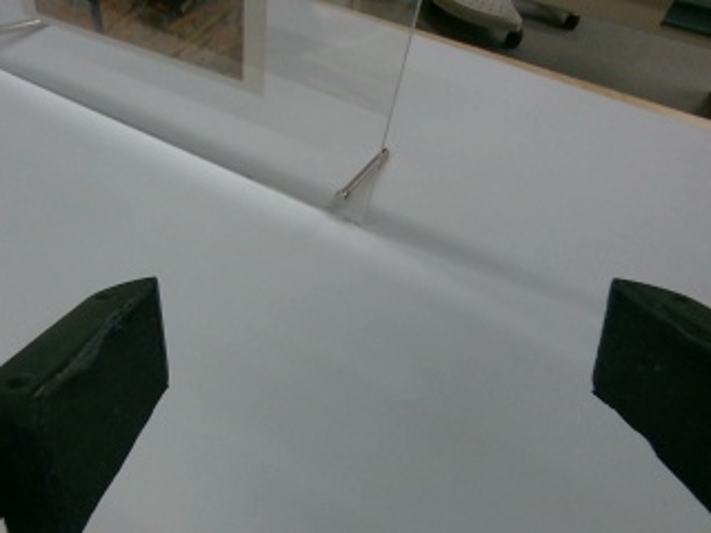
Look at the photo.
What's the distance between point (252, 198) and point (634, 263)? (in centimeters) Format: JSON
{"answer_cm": 22}

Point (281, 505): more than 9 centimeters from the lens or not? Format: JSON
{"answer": true}

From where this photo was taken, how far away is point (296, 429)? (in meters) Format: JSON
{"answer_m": 0.20}

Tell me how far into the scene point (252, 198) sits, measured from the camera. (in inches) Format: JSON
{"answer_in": 11}

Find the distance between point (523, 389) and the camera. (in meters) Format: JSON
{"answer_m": 0.22}

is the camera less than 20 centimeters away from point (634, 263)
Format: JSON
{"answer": false}

